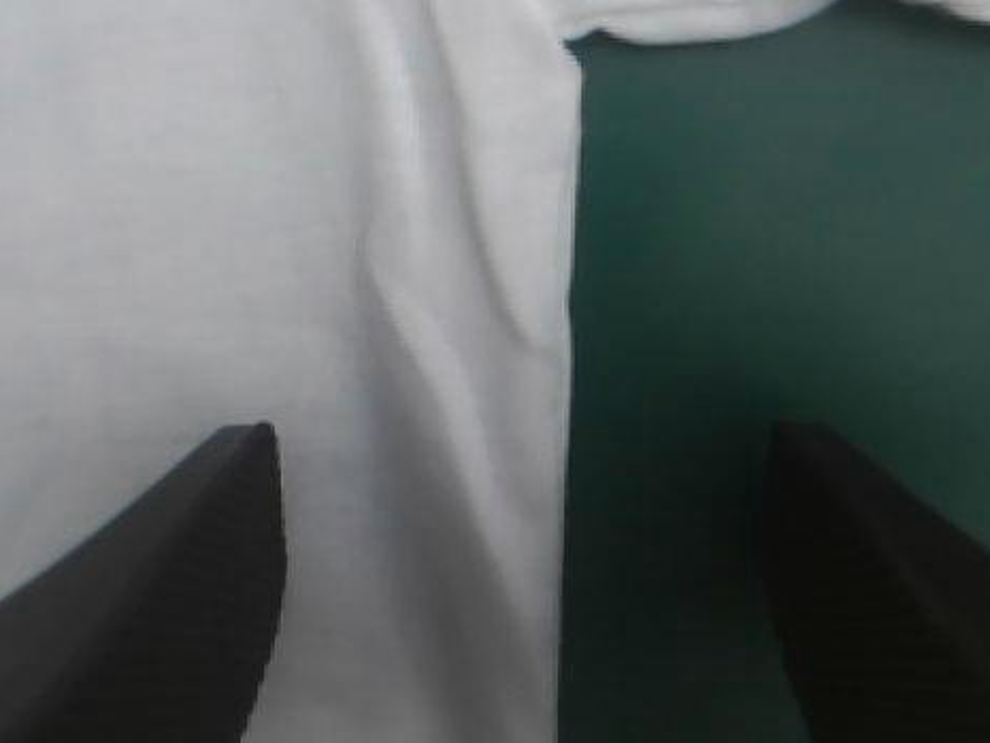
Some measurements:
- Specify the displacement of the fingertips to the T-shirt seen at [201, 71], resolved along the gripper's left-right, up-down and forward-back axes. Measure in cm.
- 3.8 cm left, 4.6 cm up, 2.1 cm forward
